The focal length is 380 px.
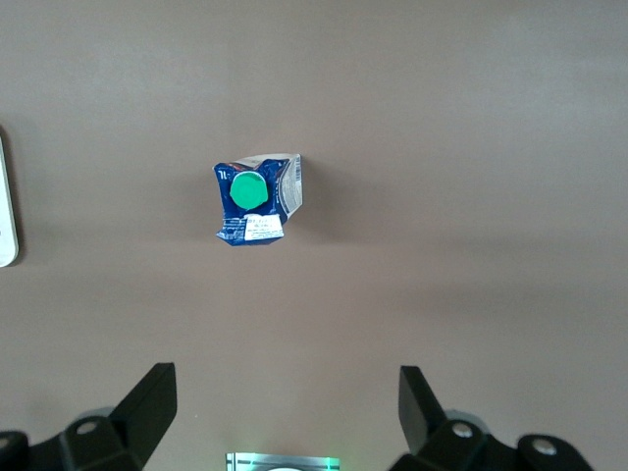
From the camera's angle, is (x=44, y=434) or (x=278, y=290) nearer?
(x=278, y=290)

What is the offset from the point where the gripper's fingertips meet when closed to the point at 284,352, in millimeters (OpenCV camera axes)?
(-41, 124, 437)

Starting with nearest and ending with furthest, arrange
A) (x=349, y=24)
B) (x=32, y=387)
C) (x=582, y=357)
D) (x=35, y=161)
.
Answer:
1. (x=349, y=24)
2. (x=35, y=161)
3. (x=582, y=357)
4. (x=32, y=387)

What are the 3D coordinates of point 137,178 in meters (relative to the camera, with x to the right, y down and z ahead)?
(-0.255, -0.084, 0.540)

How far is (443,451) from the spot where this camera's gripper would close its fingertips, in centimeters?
8.1

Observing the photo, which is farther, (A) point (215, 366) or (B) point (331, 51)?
(A) point (215, 366)

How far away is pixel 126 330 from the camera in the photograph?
60.1cm

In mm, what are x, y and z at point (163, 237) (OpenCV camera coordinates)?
(-227, 1, 560)

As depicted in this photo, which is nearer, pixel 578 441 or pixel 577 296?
pixel 577 296

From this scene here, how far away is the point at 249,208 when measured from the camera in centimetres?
34.3

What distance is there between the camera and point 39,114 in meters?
0.522

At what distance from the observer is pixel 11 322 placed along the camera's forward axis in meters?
0.603

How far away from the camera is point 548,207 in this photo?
530 mm

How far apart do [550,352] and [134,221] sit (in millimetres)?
664

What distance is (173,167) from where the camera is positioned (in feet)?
1.752

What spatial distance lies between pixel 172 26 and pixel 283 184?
292 mm

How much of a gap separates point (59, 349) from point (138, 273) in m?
0.201

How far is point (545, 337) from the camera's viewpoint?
579 millimetres

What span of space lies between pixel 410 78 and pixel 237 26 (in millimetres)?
234

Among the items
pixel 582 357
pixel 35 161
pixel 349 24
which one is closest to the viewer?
pixel 349 24

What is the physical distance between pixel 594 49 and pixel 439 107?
0.667 ft

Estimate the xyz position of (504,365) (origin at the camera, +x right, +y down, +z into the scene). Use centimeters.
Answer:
(29.6, 20.3, 59.4)

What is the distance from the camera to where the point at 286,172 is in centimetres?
40.2

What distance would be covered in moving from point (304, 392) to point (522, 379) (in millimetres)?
349

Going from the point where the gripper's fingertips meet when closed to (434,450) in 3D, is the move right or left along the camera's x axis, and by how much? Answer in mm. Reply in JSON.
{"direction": "right", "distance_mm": 41}

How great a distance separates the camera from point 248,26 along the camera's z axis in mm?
486

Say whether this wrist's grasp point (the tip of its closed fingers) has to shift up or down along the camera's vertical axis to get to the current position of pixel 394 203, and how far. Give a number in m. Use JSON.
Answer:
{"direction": "up", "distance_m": 0.107}
